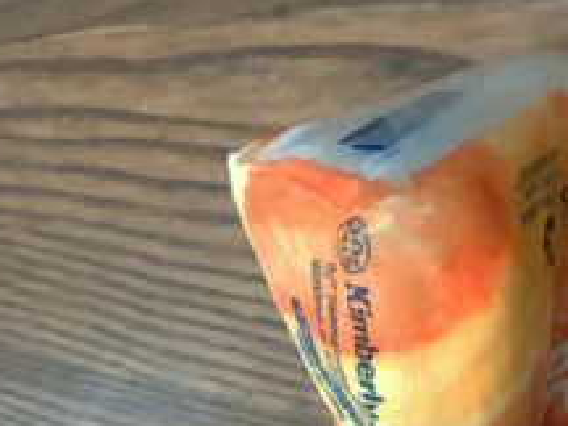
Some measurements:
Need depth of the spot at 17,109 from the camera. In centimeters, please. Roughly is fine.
roughly 20 centimeters
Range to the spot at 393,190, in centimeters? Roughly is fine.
roughly 6 centimeters
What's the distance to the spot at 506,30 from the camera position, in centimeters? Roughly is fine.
roughly 12 centimeters
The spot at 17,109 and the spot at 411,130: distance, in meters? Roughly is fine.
roughly 0.14 meters
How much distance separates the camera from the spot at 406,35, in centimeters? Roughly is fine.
roughly 13 centimeters
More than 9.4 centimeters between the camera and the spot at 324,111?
yep
